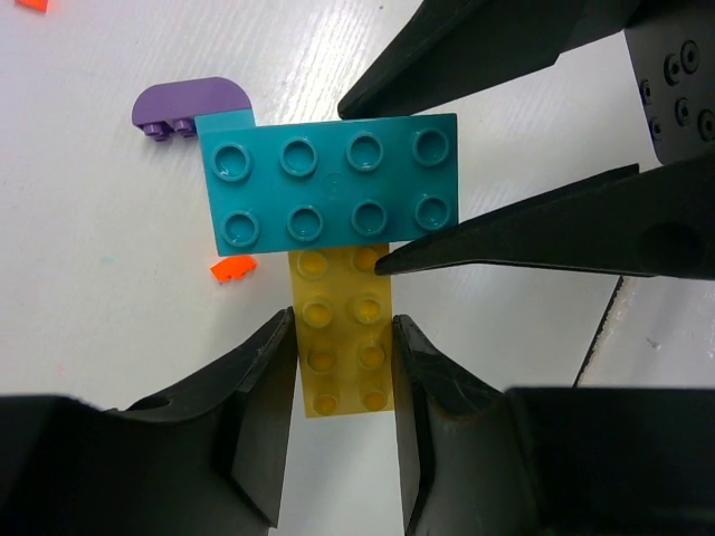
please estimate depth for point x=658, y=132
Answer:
0.117 m
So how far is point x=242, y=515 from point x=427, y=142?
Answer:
0.091 m
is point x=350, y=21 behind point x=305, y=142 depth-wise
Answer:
yes
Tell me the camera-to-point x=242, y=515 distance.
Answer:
0.082 m
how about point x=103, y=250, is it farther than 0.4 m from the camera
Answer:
no
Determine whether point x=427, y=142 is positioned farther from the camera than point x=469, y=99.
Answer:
no
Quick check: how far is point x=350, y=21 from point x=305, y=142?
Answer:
0.212 m
